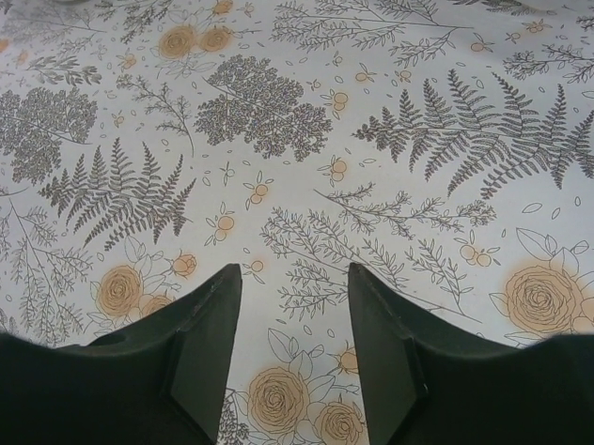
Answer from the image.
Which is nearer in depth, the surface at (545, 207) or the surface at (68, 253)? The surface at (545, 207).
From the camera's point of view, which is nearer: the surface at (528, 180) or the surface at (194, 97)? The surface at (528, 180).
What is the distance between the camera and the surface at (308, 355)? 9.3 inches.
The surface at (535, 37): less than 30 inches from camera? Yes.
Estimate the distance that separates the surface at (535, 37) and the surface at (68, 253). 15.9 inches.
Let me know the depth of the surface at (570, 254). 8.6 inches.
